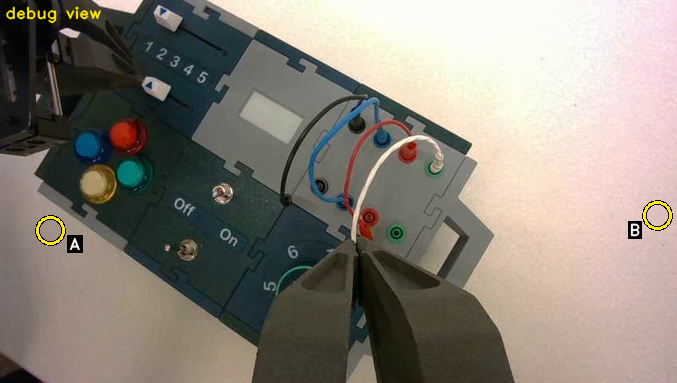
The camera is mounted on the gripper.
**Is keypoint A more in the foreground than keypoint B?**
no

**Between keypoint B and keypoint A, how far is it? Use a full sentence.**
The distance of keypoint A from keypoint B is about 63.2 cm.

